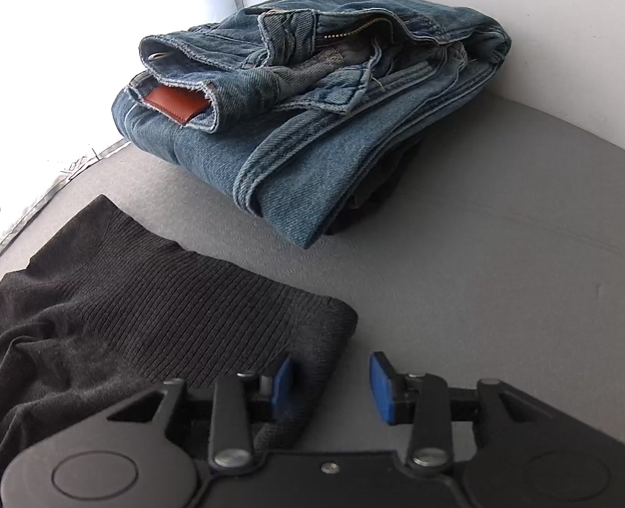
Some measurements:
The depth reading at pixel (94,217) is 26.9 cm.
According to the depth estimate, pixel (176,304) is 19.3 cm from the camera.
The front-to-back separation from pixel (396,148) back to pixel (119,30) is 11.4 cm.
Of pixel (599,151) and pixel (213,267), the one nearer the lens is pixel (213,267).
